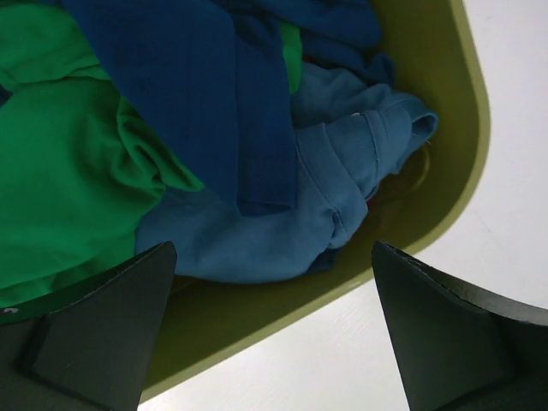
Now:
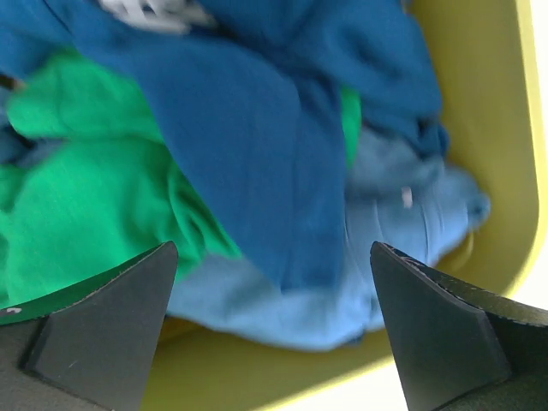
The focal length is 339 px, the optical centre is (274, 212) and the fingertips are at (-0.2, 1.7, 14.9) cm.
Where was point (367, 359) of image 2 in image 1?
[340, 278]
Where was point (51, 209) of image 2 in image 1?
[3, 159]
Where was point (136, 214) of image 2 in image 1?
[88, 152]
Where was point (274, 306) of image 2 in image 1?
[241, 237]
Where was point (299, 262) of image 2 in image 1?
[254, 183]
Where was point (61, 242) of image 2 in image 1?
[16, 189]
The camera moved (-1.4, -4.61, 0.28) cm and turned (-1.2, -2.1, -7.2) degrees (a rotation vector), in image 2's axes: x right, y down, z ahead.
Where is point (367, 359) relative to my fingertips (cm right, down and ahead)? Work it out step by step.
Match in image 1: (340, 278)
Lens distortion: small
With the camera's turn undone = (340, 278) rotated by (1.2, 2.1, 7.2) degrees = (344, 280)
Parallax in y = 280 - 359 = -79 px
Pixels from centre = 280 - 212 = 68 px
Depth = (focal length * move down - pixels from centre * move ahead) / parallax = (339 * (-4.61) - 68 * 0.28) / (-79) = (-1562.79 - 19.04) / (-79) = -1581.83 / (-79) = 20.0 cm
Right of the camera: about 5.6 cm
Down from the camera: about 8.8 cm
Offset = (right, down, depth) - fingertips = (5.6, 8.8, 20.0) - (-0.2, 1.7, 14.9) = (5.8, 7.1, 5.1) cm
Is that point where the fingertips would close? no
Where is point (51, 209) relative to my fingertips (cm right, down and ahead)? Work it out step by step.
Match in image 1: (3, 159)
Lens distortion: small
With the camera's turn undone = (3, 159) rotated by (1.2, 2.1, 7.2) degrees = (31, 121)
Parallax in y = 121 - 209 = -88 px
Pixels from centre = 121 - 212 = -91 px
Depth = (focal length * move down - pixels from centre * move ahead) / parallax = (339 * (-4.61) - (-91) * 0.28) / (-88) = (-1562.79 - (-25.48)) / (-88) = -1537.31 / (-88) = 17.5 cm
Right of the camera = (x - centre x) * depth / focal length = (51 - 274) * 17.5 / 339 = -11.5 cm
Down from the camera = (y - centre y) * depth / focal length = (209 - 212) * 17.5 / 339 = -0.2 cm
Offset = (right, down, depth) - fingertips = (-11.5, -0.2, 17.5) - (-0.2, 1.7, 14.9) = (-11.3, -1.9, 2.6) cm
Is that point where the fingertips would close? no
